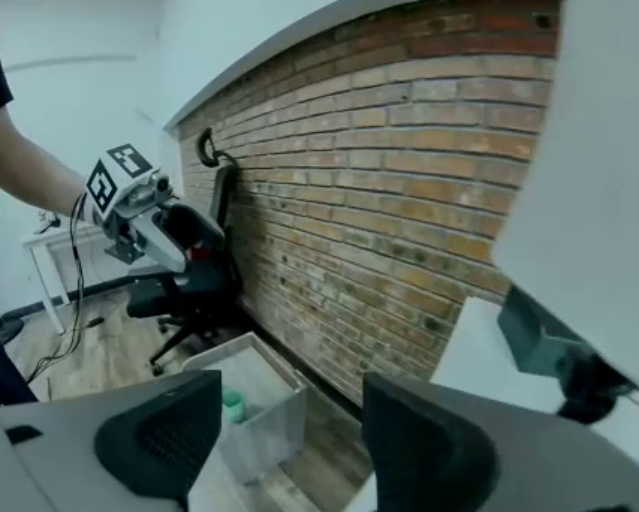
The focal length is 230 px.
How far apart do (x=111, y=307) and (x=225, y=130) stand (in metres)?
1.69

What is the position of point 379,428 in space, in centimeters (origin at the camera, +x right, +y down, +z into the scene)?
(2.4, 6.5, 7.4)

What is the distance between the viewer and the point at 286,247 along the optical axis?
97.4cm

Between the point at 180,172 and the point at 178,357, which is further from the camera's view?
the point at 180,172

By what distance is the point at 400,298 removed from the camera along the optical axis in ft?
2.17

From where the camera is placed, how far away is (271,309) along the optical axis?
1.20 metres

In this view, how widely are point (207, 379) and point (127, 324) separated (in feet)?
6.15

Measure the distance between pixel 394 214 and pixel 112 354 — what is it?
1703 millimetres

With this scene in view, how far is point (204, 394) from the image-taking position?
7.1 cm

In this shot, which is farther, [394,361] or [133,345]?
[133,345]

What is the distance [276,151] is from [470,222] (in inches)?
29.11

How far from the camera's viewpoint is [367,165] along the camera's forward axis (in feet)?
2.07

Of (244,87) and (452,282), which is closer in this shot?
(452,282)

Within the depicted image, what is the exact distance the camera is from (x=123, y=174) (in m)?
0.21

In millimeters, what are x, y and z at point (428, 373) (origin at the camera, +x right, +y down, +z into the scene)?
(347, 362, 638)

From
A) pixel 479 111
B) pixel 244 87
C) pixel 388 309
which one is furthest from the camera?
pixel 244 87

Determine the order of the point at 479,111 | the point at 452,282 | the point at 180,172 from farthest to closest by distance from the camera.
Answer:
the point at 180,172 > the point at 452,282 > the point at 479,111

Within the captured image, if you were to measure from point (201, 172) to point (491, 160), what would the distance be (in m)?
1.66

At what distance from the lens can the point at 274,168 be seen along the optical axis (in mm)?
904

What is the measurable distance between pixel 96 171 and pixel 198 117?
1532 mm

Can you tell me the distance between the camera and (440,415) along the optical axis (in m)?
0.05

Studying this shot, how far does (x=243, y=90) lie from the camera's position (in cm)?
92.0

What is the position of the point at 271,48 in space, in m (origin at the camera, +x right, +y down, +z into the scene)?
(-0.148, -0.729, 0.626)
